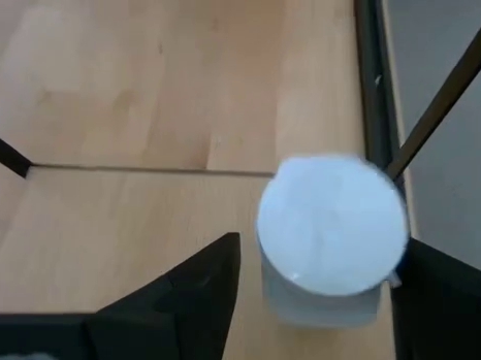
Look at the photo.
Question: If you cut the photo in half but wanted to keep the white bottle at (331, 237), which half would you throw away, left or right?
Answer: Left

Question: Which half of the frame is the better place to drop a tool that must not touch the white bottle at (331, 237), right or left?
Answer: Left

